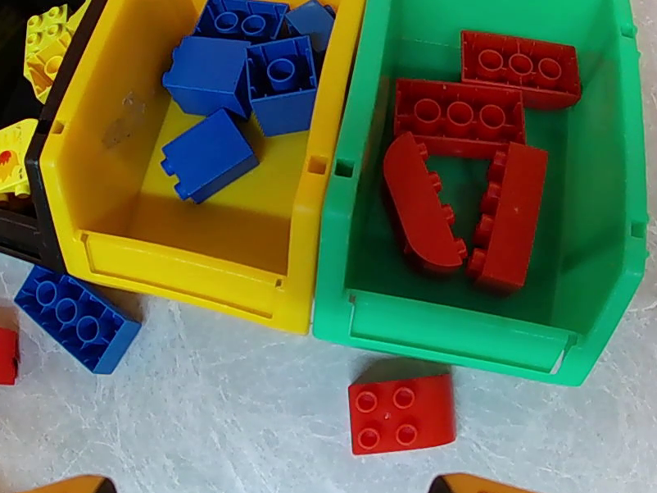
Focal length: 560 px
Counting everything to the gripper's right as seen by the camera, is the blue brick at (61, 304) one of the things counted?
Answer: no
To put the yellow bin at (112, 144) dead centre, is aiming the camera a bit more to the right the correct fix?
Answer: no
